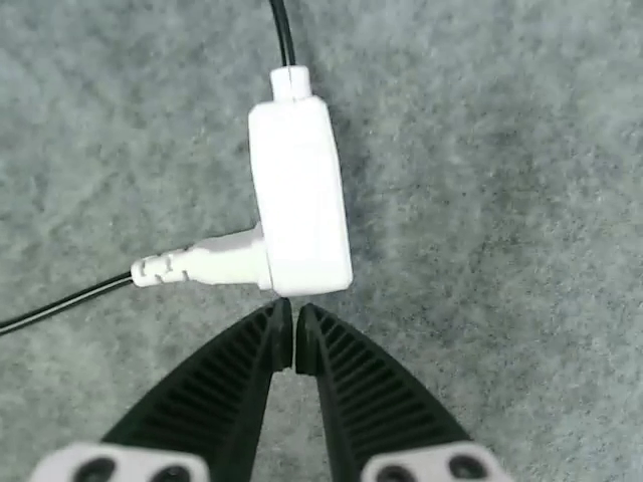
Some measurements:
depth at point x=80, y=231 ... 12.5 cm
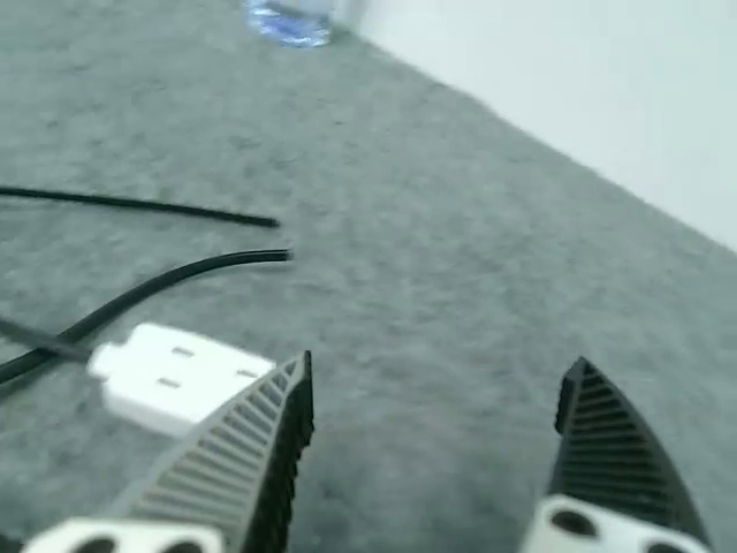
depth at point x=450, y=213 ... 30.4 cm
